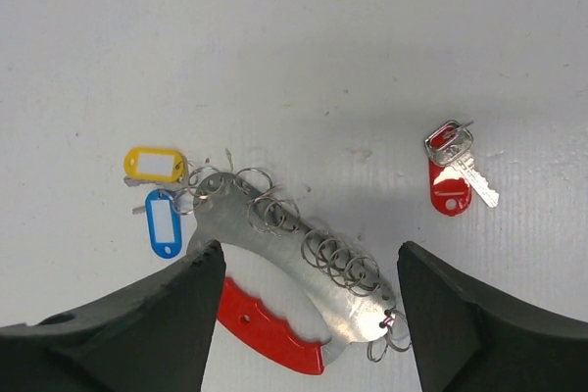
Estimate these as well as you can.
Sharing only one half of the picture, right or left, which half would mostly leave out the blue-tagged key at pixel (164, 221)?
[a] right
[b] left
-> [a]
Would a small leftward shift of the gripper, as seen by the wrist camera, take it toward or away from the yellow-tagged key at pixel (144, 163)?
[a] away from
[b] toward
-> [b]
